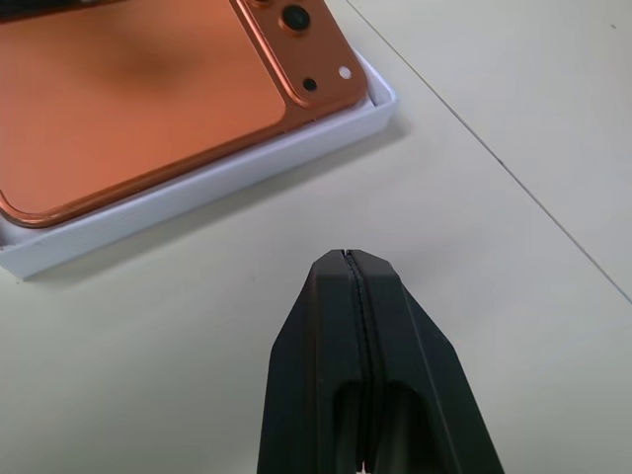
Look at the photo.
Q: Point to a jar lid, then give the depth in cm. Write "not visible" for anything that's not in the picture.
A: not visible
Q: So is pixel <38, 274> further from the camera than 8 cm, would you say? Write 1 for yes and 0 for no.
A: 1
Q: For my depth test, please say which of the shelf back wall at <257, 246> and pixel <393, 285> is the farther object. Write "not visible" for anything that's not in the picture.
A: not visible
